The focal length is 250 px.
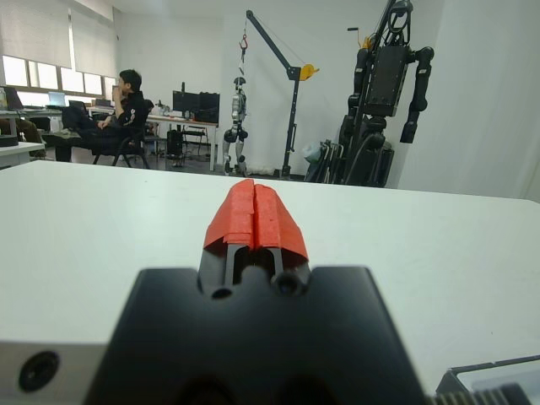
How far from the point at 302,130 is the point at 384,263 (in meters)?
2.488

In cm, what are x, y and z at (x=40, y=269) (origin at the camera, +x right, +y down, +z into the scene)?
(-19.5, 5.2, 22.9)

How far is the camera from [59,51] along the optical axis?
3.178m

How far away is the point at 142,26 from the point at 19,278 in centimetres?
441.7

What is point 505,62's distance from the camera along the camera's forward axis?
1567 millimetres

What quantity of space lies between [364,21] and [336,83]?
0.559 m

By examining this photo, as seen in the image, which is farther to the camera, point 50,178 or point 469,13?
point 469,13

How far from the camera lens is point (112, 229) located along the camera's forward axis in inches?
12.45

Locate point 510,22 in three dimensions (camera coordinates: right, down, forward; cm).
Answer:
(163.9, -121.1, 150.4)

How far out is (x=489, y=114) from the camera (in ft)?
5.496

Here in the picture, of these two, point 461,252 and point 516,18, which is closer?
point 461,252

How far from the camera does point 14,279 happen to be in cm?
21.4

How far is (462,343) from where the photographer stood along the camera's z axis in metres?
0.202

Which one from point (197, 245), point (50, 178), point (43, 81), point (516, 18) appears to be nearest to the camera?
point (197, 245)

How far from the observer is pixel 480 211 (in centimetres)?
58.3

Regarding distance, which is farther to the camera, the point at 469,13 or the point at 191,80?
the point at 191,80

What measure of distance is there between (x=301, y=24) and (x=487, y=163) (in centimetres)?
191.8

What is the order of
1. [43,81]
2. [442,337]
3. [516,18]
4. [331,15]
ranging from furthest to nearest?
[43,81] → [331,15] → [516,18] → [442,337]

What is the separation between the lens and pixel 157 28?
11.395ft

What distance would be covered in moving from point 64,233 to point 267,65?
258.0 cm

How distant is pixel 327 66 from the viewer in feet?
7.922

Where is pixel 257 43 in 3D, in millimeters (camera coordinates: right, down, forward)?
(35, -1570, 2359)

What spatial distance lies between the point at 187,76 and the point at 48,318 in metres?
4.035
